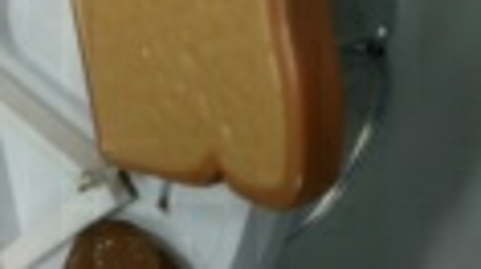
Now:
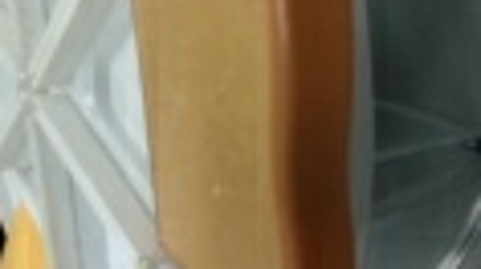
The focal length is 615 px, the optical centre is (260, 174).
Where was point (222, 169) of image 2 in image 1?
[192, 34]
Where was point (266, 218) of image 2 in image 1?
[256, 57]
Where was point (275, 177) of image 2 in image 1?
[266, 10]
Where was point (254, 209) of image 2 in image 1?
[239, 56]
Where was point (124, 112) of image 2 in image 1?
[29, 41]
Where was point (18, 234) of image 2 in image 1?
out of view
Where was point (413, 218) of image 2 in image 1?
hidden
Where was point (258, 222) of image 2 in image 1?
[246, 66]
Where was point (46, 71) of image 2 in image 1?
out of view
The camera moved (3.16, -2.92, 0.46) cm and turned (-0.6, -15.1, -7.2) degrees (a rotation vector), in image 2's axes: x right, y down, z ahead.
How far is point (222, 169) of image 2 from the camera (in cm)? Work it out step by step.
In image 1: (192, 34)
Lens distortion: small
Corrected for the turn = (192, 34) rotated by (0.6, 15.1, 7.2) degrees = (374, 29)
Parallax in x = 374 - 222 = 152 px
Pixels from centre = 374 - 260 = 114 px
Depth = (focal length * move right - pixels from centre * move ahead) / parallax = (615 * 3.16 - 114 * 0.46) / 152 = (1943.4 - 52.44) / 152 = 1890.96 / 152 = 12.4 cm
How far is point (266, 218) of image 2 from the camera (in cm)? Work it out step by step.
In image 1: (256, 57)
Lens distortion: small
Corrected for the turn = (256, 57) rotated by (0.6, 15.1, 7.2) degrees = (437, 57)
Parallax in x = 437 - 266 = 171 px
Pixels from centre = 437 - 260 = 177 px
Depth = (focal length * move right - pixels from centre * move ahead) / parallax = (615 * 3.16 - 177 * 0.46) / 171 = (1943.4 - 81.42) / 171 = 1861.98 / 171 = 10.9 cm
